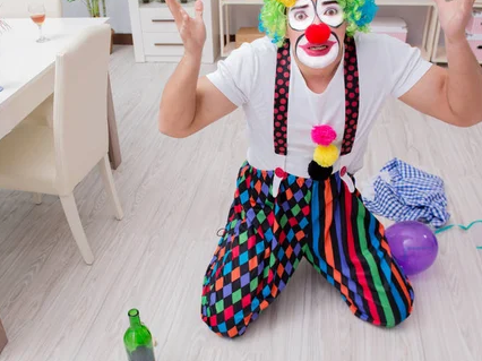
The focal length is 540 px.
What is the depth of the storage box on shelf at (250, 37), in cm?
363.1
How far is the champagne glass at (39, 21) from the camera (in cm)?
205.4
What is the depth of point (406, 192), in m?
2.100
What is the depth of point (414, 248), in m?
1.691
